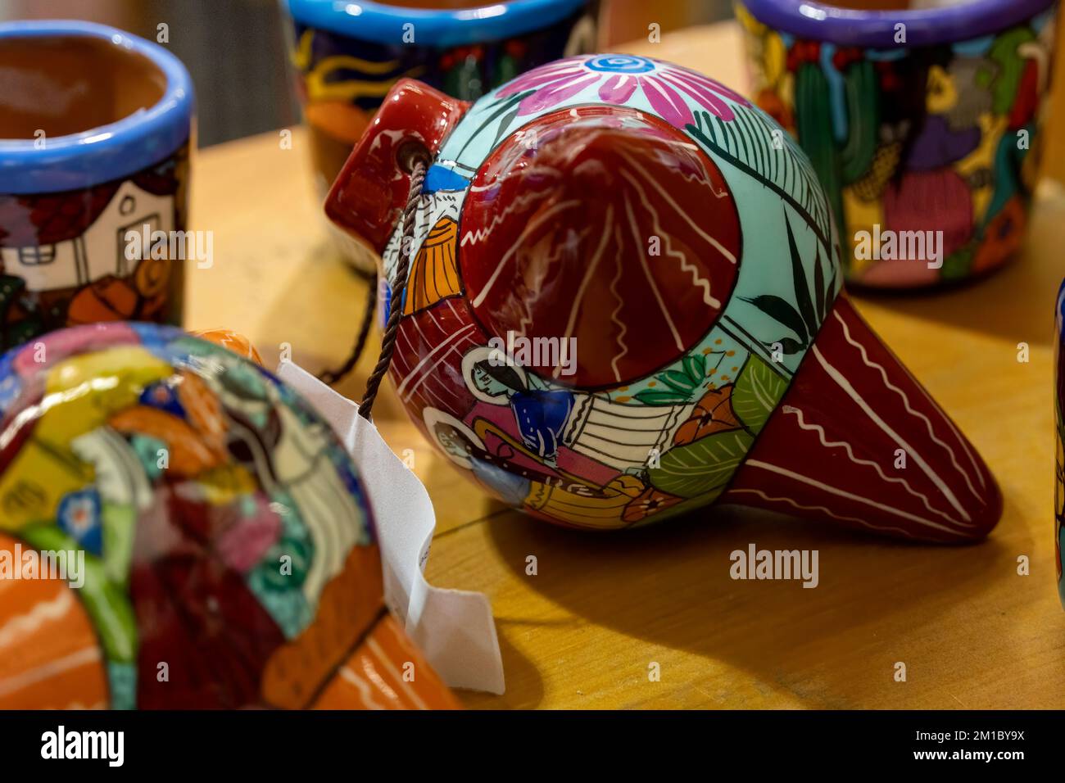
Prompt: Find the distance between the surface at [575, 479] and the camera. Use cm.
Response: 29.2 centimetres or so.

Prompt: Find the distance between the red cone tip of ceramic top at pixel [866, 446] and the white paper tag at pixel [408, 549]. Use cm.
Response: They're about 6.6 centimetres apart.

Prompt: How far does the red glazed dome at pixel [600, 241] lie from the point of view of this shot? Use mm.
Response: It's roughly 274 millimetres from the lens.

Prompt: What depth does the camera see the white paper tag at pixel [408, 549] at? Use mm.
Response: Depth: 287 millimetres.

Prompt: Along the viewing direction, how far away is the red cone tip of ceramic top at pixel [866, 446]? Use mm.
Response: Roughly 301 millimetres from the viewpoint.

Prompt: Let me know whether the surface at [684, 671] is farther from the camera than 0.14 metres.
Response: yes

